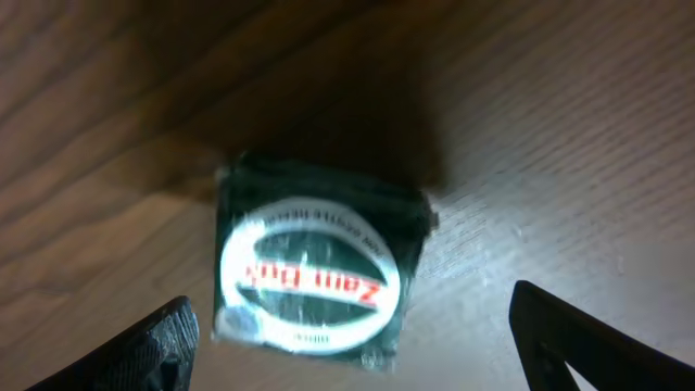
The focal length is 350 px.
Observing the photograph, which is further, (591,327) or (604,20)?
(604,20)

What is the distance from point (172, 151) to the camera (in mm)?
125

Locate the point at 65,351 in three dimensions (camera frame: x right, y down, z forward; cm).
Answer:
(-12.6, 7.1, 15.8)

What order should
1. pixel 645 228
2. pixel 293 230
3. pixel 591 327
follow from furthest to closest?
1. pixel 645 228
2. pixel 293 230
3. pixel 591 327

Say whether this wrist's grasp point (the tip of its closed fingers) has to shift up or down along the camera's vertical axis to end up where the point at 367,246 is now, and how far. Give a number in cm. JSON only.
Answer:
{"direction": "up", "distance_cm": 2.0}

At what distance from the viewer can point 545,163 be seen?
0.12 m

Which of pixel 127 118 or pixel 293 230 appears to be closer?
pixel 293 230

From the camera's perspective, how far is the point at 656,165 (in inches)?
4.52

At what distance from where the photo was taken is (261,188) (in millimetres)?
102

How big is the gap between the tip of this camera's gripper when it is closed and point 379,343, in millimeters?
23

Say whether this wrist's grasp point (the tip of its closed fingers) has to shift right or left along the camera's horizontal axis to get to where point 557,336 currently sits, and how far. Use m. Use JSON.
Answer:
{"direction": "right", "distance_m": 0.041}

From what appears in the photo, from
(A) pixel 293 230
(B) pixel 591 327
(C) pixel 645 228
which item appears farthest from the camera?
(C) pixel 645 228

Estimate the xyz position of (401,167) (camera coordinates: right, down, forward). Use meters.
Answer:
(0.019, -0.009, 0.121)

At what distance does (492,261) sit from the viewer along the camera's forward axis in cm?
13.0

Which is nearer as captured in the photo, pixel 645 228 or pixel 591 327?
pixel 591 327

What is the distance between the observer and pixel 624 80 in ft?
0.35

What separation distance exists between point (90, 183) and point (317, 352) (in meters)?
0.10

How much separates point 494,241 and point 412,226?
0.04 metres

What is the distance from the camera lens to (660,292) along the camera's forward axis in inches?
5.08

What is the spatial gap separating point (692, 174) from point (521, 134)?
0.190ft

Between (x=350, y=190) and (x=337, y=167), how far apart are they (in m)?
0.02

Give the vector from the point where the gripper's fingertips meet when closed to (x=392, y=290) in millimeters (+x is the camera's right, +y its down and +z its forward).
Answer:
(15, -6, 10)

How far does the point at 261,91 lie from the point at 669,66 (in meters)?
0.13

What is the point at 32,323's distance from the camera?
15.4 centimetres

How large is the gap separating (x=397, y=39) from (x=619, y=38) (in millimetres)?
66

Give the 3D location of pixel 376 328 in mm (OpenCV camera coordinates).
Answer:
(10, 42, 109)

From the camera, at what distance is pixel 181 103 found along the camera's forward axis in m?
0.12
